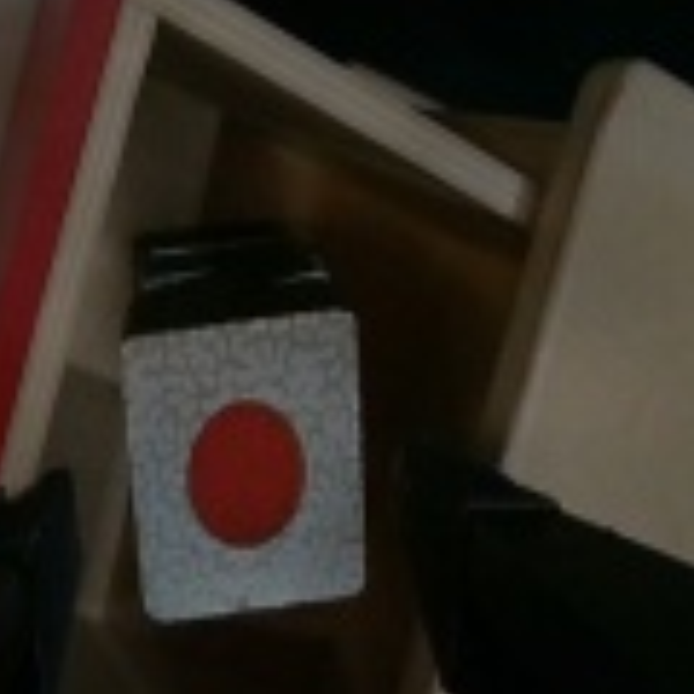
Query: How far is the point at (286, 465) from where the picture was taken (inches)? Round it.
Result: ~6 in.
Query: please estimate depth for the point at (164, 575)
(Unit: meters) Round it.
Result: ~0.15 m.
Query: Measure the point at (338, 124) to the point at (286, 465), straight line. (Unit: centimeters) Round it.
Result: ~4 cm.
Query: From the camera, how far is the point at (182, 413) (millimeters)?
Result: ~146 mm.
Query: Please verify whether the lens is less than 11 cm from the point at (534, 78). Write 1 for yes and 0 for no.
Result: 0
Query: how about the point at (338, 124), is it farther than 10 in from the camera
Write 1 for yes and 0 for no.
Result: 0
